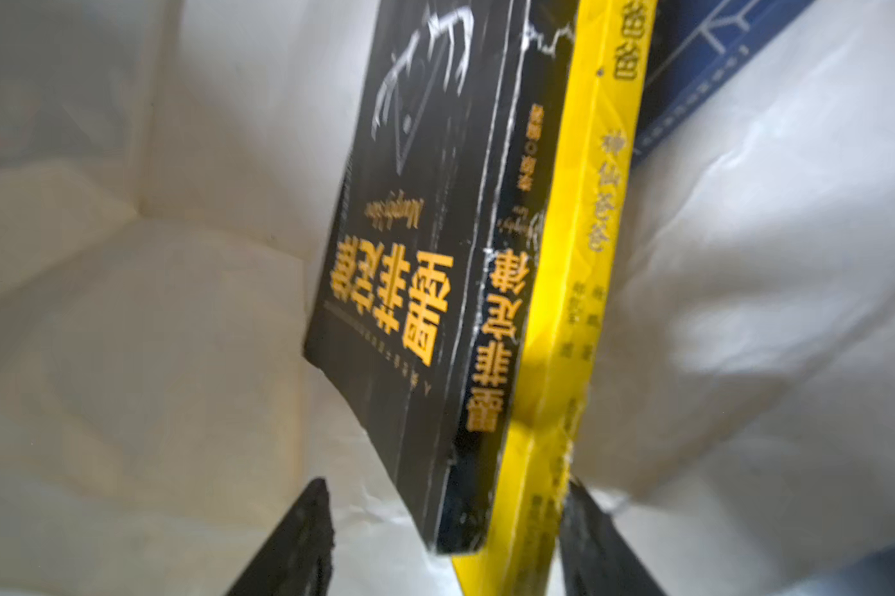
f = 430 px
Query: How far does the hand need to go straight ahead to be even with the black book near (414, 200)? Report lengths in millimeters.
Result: 58
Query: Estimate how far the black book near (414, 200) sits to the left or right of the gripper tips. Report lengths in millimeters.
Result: left: 6
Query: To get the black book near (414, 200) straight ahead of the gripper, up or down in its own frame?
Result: up
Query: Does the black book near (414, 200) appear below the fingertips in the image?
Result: no
